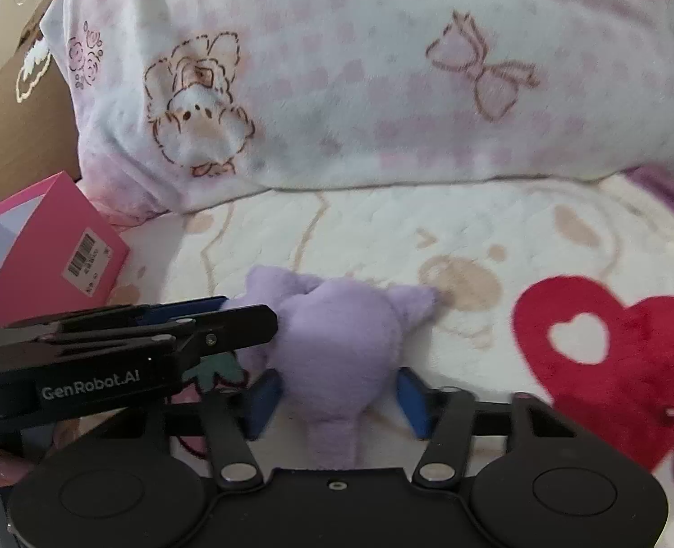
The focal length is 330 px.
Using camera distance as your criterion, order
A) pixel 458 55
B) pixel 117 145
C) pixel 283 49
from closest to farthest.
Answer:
pixel 458 55, pixel 283 49, pixel 117 145

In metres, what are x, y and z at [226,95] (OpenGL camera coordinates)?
(-0.081, 0.135, -0.216)

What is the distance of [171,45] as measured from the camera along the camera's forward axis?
0.204 metres

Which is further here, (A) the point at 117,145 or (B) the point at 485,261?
(A) the point at 117,145

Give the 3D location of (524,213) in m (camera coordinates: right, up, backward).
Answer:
(0.125, 0.043, -0.197)

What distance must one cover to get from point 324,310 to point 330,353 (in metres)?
0.017

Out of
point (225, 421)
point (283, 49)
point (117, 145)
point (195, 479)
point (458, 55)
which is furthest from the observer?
point (117, 145)

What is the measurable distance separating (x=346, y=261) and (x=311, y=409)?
104mm

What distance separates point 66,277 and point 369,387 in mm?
250

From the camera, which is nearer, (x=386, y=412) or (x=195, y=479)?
(x=195, y=479)

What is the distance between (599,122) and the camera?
0.162 m

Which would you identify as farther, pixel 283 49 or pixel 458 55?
pixel 283 49

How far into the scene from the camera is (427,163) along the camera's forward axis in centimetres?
21.9

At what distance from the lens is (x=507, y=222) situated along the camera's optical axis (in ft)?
0.643

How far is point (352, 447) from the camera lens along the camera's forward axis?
0.121 metres

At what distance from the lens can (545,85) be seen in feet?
0.534

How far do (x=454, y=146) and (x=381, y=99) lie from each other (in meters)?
0.058

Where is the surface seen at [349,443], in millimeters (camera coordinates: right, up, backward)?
(5, -67, -121)

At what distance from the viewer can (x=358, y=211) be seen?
0.747 feet

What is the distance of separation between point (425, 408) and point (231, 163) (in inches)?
8.84

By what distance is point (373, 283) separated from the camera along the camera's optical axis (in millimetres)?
193

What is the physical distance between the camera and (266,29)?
0.193m

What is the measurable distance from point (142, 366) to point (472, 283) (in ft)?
0.544
